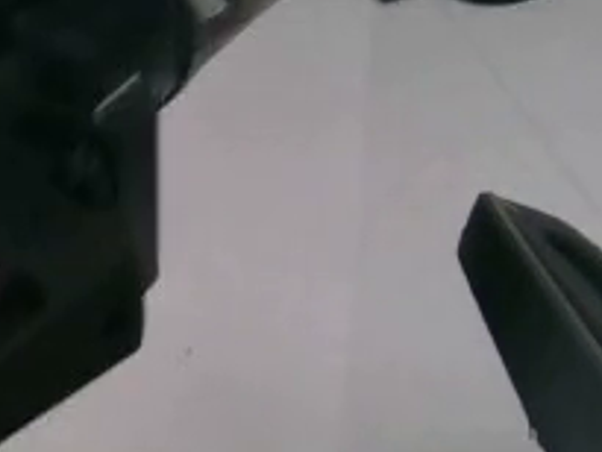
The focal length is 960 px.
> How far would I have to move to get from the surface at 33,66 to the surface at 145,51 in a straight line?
It's about 2.3 cm.
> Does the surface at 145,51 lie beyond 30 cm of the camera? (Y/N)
N
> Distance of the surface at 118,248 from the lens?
Estimated at 17.0 cm.
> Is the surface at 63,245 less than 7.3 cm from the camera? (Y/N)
N
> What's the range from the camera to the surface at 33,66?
16.1 cm from the camera.
